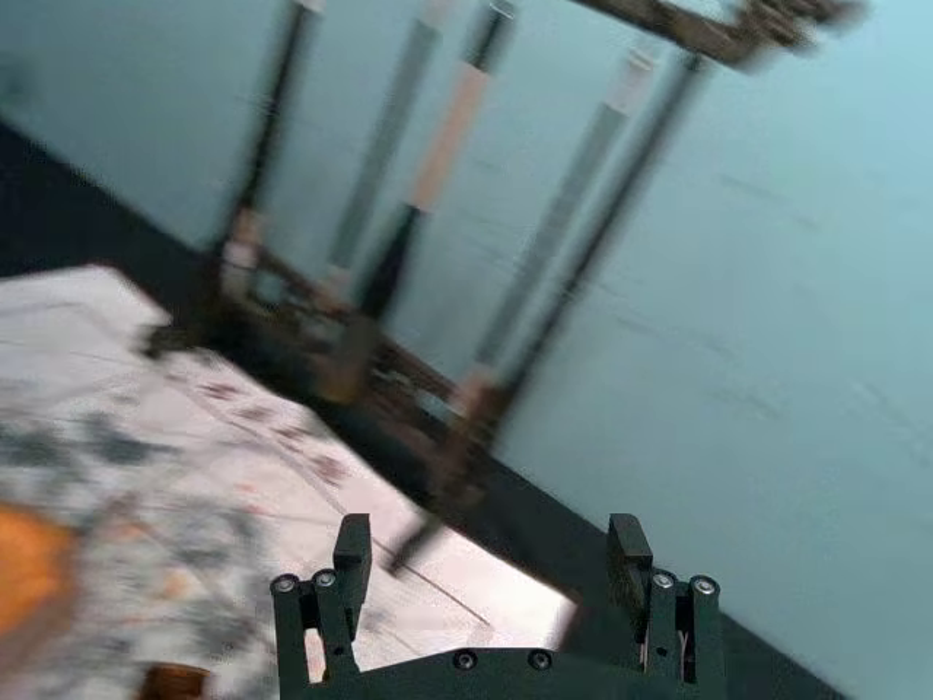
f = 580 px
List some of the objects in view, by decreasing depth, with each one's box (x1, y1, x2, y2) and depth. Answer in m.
white printed cloth: [0, 267, 573, 700]; 0.342 m
orange object: [0, 505, 74, 681]; 0.252 m

